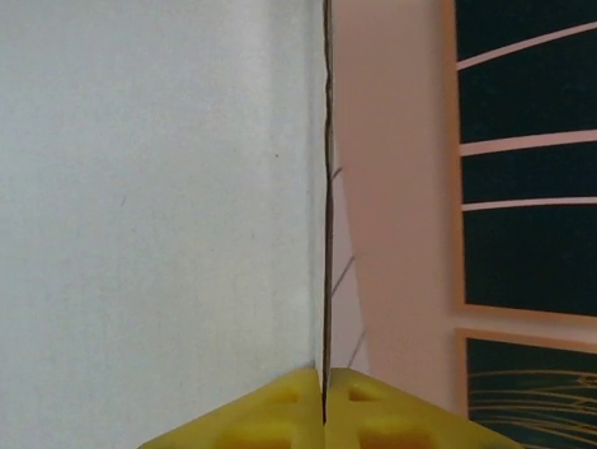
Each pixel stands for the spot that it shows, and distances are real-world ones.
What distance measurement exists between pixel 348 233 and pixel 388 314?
10.8cm

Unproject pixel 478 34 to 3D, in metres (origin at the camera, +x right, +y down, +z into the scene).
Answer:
(0.139, -0.146, 0.378)

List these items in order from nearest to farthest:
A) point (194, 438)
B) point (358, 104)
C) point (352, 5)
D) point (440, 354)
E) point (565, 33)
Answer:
1. point (194, 438)
2. point (565, 33)
3. point (352, 5)
4. point (358, 104)
5. point (440, 354)

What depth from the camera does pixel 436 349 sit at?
54.4cm

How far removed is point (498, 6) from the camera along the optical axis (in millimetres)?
364

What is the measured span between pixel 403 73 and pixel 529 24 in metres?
0.101

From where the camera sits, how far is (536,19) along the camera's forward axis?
358 mm

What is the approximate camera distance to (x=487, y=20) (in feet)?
1.218

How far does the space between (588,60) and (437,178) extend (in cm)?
14.9

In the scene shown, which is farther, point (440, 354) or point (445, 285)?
point (440, 354)

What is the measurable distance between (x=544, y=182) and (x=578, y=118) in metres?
0.059

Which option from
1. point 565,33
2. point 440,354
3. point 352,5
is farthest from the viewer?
point 440,354

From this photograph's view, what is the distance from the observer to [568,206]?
0.414 meters

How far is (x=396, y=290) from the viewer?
0.526 metres

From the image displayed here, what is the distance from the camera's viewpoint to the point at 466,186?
441mm

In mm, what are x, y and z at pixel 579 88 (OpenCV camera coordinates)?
(212, -103, 368)

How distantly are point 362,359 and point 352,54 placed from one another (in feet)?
1.091

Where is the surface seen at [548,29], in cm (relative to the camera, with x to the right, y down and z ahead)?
(18.3, -14.3, 35.8)

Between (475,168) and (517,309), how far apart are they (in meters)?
0.152

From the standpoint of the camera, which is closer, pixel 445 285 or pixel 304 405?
pixel 304 405

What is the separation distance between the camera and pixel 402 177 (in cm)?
46.1

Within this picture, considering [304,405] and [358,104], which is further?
[358,104]

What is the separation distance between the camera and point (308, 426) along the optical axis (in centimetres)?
7.0
